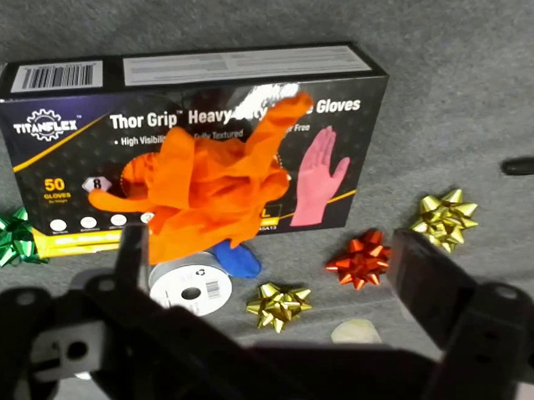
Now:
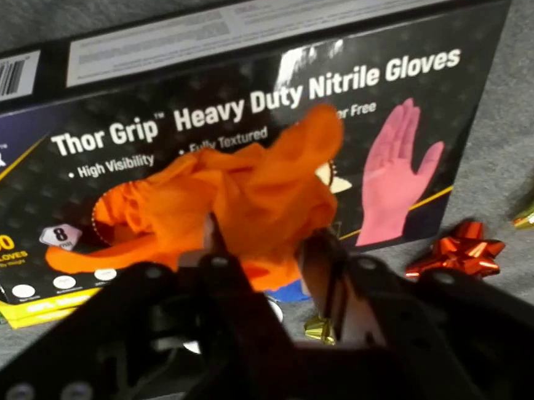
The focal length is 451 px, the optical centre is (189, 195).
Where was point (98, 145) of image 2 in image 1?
[138, 125]
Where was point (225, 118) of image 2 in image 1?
[219, 120]
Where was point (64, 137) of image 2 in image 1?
[118, 117]
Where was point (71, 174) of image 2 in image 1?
[116, 142]
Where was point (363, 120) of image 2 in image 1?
[301, 134]
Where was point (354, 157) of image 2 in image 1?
[294, 158]
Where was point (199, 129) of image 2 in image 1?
[202, 124]
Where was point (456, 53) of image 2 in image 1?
[358, 102]
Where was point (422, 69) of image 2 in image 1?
[338, 108]
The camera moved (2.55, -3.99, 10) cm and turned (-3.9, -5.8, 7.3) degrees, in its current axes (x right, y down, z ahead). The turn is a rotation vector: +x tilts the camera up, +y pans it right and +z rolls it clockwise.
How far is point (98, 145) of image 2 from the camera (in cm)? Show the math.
Match in image 1: (138, 125)
Lens distortion: small
Corrected for the turn = (138, 125) rotated by (3.9, 5.8, -7.3) degrees = (173, 98)
Parallax in x = 173 - 98 = 75 px
Pixels from centre = 173 - 189 = -16 px
Depth = (focal length · move right - pixels from centre · move ahead) / parallax = (451 · 2.55 - (-16) · 10) / 75 = (1150.05 - (-160)) / 75 = 1310.05 / 75 = 17.5 cm
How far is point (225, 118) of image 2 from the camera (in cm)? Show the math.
Match in image 1: (219, 120)
Lens distortion: small
Corrected for the turn = (219, 120) rotated by (3.9, 5.8, -7.3) degrees = (254, 81)
Parallax in y = 81 - 118 = -37 px
Pixels from centre = 81 - 195 = -114 px
Depth = (focal length · move down - pixels from centre · move ahead) / parallax = (451 · (-3.99) - (-114) · 10) / (-37) = (-1799.49 - (-1140)) / (-37) = -659.49 / (-37) = 17.8 cm
